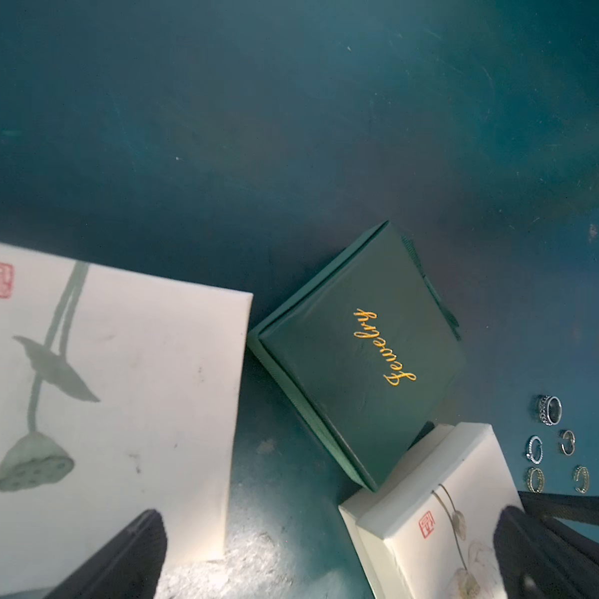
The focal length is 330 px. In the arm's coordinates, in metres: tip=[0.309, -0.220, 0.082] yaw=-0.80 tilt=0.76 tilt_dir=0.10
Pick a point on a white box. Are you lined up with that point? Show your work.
White box: at (28, 444)
Going straight down, the gripper lands at: (255, 447)
Offset right in the image ≈ -0.074 m
Offset up in the image ≈ 0.019 m
Image right, in the arm's axes = (cos(yaw), sin(yaw)) = (cos(-0.80), sin(-0.80)) = (0.697, -0.717)
Image up, in the arm's axes = (-sin(yaw), cos(yaw)) = (0.717, 0.697)
Move = offset right × image right + offset up × image up = -0.074 × (0.697, -0.717) + 0.019 × (0.717, 0.697) = (-0.038, 0.066) m
Target = tip + move = (0.309, -0.220) + (-0.038, 0.066) = (0.271, -0.154) m
Distance to move = √((-0.038)² + 0.066²) = 0.076 m
Lined up (within 0.02 m)? 0.076 ≥ 0.02, so no
